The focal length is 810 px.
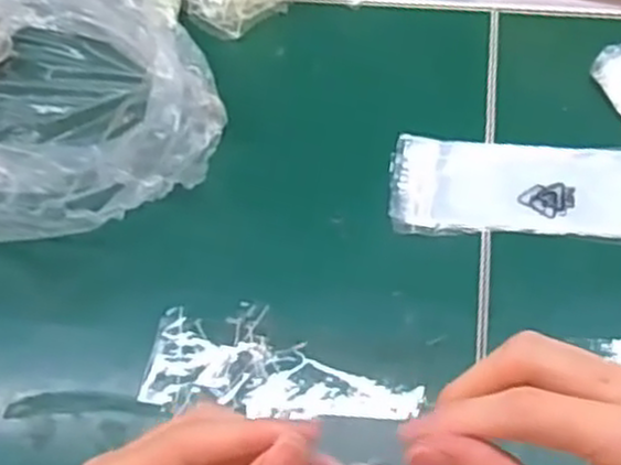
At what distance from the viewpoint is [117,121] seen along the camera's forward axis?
59.4 cm

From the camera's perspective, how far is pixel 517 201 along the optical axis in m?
0.53

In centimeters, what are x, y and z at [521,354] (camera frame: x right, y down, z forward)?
(7.4, 4.2, 27.0)

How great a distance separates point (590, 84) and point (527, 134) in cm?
6.3

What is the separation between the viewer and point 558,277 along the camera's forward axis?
0.50 m

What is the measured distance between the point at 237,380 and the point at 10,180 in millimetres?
213

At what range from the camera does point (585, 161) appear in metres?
0.54

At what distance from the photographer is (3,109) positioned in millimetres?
632

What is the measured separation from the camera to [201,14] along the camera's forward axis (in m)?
0.64

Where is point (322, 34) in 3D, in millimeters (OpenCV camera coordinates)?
(15, -144, 634)

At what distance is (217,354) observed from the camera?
1.678 feet

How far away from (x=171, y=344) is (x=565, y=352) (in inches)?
12.00

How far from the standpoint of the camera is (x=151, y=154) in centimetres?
55.0

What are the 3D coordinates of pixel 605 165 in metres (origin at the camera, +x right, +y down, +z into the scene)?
(0.202, -0.046, 0.534)

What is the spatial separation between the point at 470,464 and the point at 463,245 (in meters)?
0.28

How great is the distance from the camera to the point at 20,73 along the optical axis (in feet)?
2.14

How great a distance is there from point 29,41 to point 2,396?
0.917 ft
